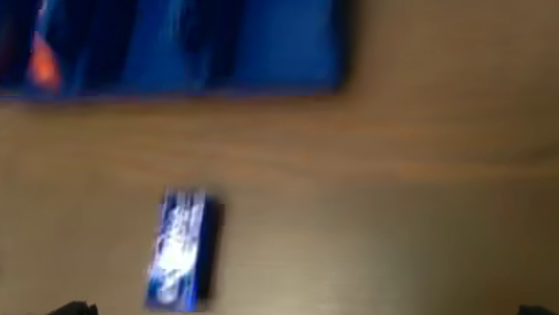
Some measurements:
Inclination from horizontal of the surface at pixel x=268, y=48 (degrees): 2°
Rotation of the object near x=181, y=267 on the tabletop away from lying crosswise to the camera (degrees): 83°
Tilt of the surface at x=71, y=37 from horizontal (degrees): 88°
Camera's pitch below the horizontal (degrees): 66°
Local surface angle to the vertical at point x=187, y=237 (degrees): 88°
